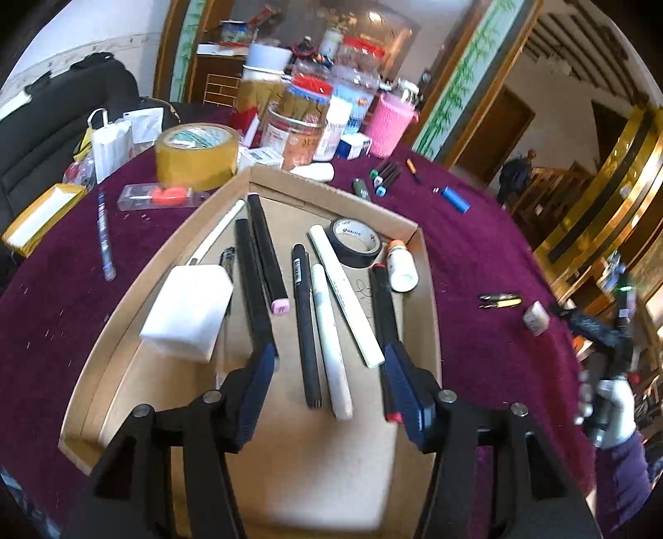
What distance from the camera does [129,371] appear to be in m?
0.122

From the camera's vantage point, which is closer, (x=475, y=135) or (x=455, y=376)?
(x=455, y=376)

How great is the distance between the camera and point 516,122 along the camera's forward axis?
3.206 m

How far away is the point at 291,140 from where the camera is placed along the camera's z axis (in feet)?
0.940

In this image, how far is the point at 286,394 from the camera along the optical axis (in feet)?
0.500

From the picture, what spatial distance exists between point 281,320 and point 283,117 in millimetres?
243

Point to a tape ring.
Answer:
(356, 248)

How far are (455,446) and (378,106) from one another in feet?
1.839

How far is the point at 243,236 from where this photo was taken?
21.4 cm

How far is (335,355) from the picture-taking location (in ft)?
0.570

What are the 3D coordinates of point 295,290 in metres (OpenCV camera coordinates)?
(-0.027, 0.009, 0.201)

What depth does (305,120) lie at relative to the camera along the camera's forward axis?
272mm

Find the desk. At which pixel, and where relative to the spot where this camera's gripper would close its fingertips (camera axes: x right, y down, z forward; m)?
(477, 258), offset (0.254, -0.071, 0.255)

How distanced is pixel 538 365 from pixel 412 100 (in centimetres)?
54.0

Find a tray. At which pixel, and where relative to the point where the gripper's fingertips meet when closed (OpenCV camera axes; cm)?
[426, 290], offset (8.6, -2.4, 8.4)

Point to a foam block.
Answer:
(189, 310)

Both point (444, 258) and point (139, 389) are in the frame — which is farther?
point (444, 258)

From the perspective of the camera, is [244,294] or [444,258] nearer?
[244,294]

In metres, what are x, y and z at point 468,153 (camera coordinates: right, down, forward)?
(2.680, -2.426, 3.952)

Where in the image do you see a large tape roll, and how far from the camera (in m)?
(197,154), 0.220 m

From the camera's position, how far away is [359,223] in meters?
0.271

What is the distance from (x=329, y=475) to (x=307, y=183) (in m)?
0.264
